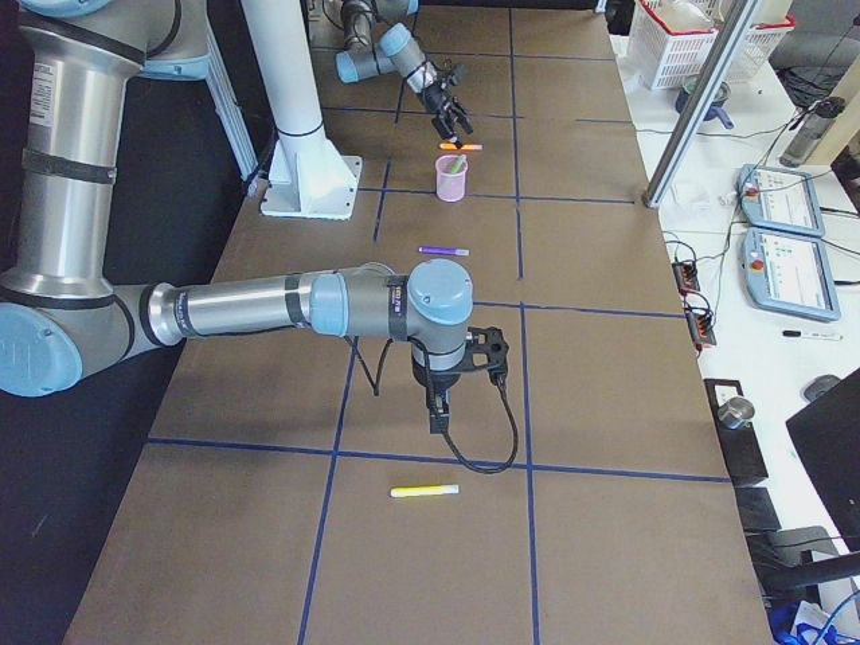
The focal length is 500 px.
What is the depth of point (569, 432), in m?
1.051
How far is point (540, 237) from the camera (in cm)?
137.4
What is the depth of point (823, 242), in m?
1.470
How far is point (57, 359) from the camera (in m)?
0.566
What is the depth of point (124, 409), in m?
1.113
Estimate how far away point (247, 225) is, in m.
1.395
